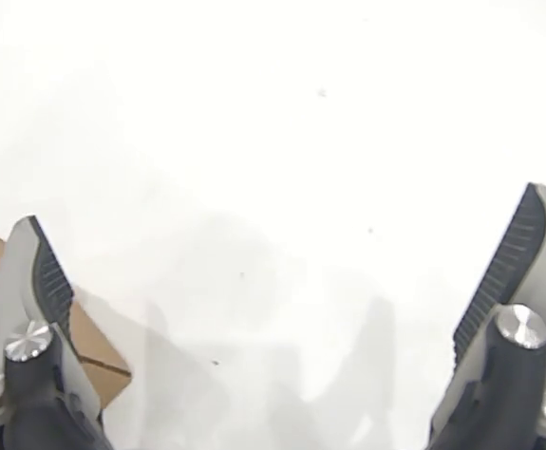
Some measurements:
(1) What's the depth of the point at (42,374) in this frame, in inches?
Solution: It's 3.1 inches away.
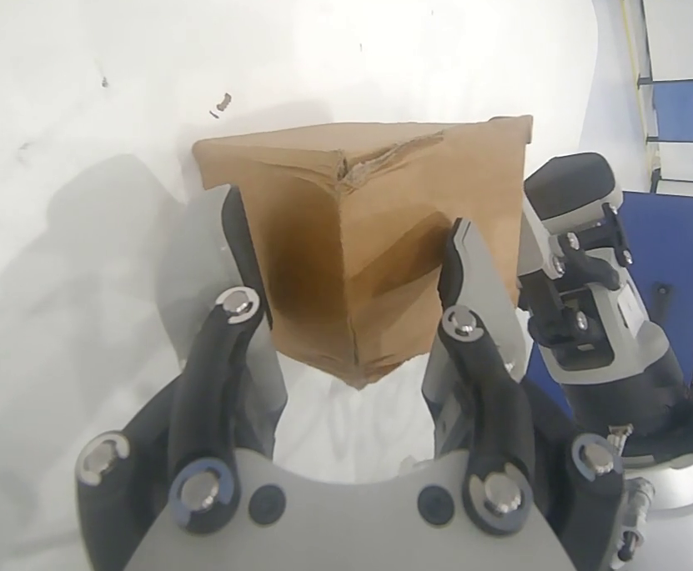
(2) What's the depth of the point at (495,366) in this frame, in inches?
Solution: It's 3.3 inches away.
